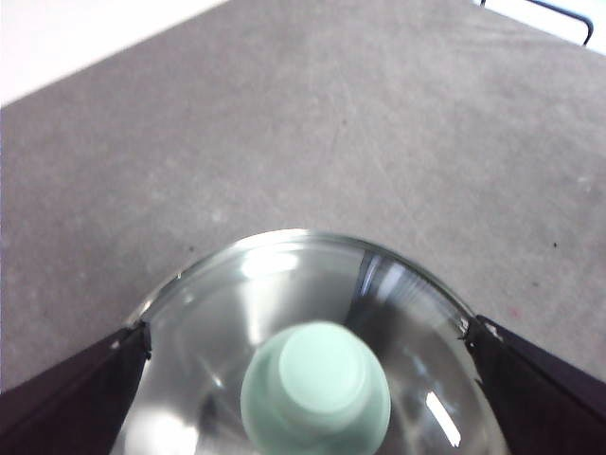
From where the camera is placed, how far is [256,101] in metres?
0.490

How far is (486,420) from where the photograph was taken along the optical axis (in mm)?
165

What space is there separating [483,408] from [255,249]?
4.54 inches

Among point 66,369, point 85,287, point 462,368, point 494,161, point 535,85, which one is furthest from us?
point 535,85

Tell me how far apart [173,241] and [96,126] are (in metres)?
0.177

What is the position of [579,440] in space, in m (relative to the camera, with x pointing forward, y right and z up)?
(0.077, 0.048, -0.038)

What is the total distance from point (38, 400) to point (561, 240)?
41.7 centimetres

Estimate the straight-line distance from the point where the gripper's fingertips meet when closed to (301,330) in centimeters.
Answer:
0.9

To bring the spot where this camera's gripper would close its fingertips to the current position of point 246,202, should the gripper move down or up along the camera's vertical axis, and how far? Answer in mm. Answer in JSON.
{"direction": "up", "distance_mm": 53}

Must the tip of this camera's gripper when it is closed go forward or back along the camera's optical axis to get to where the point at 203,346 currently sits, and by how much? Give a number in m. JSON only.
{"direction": "forward", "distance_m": 0.061}

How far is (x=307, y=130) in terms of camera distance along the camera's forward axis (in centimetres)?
46.5

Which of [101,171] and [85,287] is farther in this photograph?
[101,171]

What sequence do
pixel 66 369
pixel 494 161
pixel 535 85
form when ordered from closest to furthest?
pixel 66 369, pixel 494 161, pixel 535 85

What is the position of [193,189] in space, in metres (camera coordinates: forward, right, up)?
(0.405, -0.110, 0.037)

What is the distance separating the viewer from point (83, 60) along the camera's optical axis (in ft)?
1.661

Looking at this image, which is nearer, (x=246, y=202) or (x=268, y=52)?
(x=246, y=202)

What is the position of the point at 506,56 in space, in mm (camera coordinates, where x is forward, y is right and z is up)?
(577, 261, 229)

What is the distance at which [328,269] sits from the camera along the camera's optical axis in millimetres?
204

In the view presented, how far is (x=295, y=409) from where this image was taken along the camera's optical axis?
120 millimetres

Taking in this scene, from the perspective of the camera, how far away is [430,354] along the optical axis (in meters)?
0.185

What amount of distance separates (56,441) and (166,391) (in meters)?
0.091

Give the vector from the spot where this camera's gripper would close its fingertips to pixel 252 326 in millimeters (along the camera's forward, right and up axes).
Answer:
(69, -27, -14)

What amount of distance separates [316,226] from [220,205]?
0.091 meters

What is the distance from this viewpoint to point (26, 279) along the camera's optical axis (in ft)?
1.113

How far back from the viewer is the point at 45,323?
0.318 m

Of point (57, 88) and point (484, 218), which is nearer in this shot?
point (484, 218)

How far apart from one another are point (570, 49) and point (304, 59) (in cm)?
37.3
